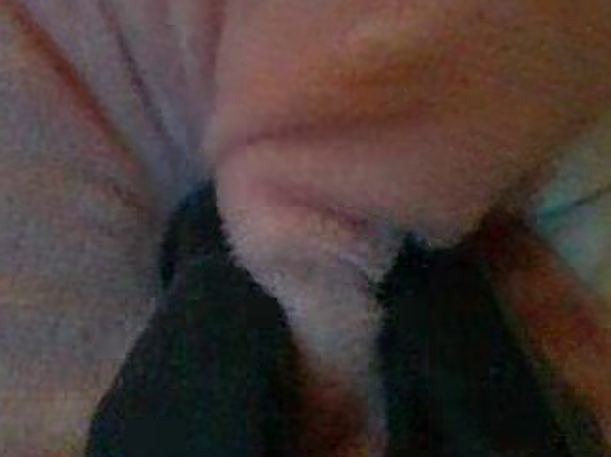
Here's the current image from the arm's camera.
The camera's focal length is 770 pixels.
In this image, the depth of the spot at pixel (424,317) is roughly 70 mm.
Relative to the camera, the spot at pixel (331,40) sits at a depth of 64 mm.
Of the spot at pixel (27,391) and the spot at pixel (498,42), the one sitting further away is the spot at pixel (27,391).
